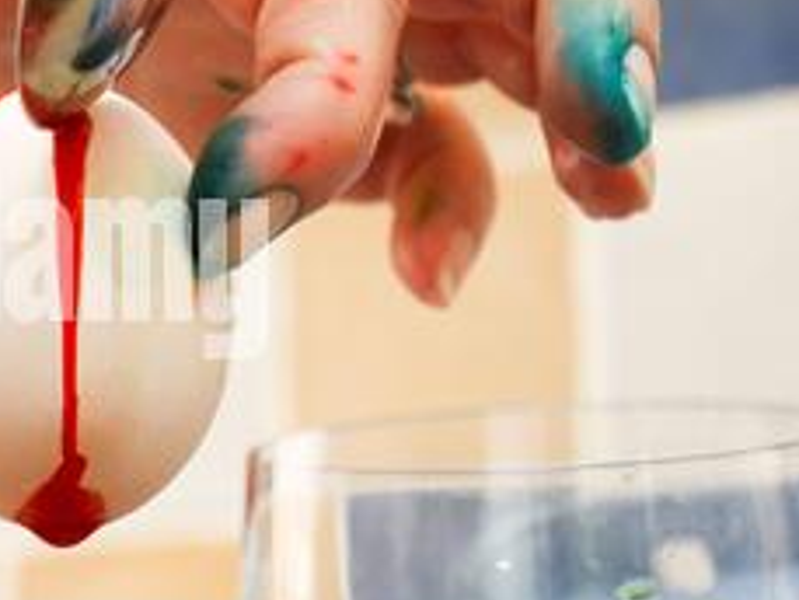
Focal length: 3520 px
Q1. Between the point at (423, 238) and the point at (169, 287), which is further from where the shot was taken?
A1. the point at (423, 238)

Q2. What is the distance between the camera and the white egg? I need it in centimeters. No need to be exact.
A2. roughly 49 cm

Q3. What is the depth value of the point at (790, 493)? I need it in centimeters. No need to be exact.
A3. roughly 53 cm

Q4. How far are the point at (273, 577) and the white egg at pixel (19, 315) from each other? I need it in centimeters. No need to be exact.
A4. roughly 9 cm

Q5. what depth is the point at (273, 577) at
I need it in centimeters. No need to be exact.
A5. roughly 55 cm

